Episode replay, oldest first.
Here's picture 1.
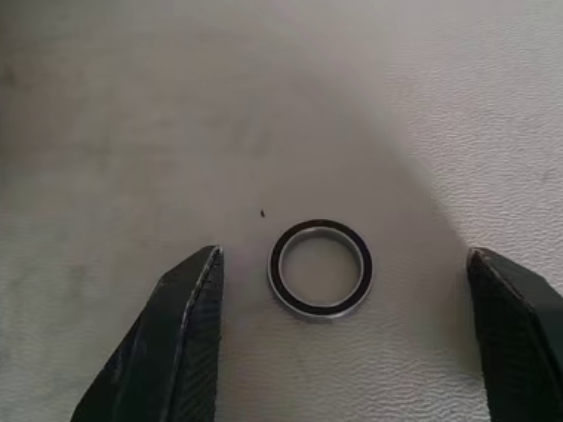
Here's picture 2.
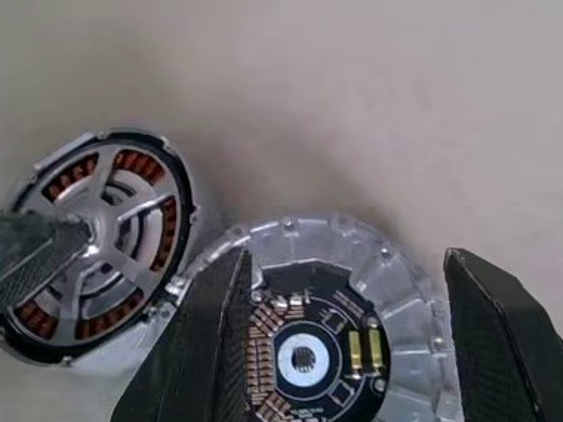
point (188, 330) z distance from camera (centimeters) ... 7.9
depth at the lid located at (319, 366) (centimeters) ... 14.2
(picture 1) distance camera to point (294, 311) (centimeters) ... 10.2
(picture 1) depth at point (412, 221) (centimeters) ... 11.3
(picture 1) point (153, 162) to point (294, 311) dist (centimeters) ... 4.2
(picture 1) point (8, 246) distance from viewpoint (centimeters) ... 10.7
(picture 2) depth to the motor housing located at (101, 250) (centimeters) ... 19.3
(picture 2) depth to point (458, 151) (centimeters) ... 20.0
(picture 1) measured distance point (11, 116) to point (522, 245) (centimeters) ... 10.6
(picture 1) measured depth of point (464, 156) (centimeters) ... 12.1
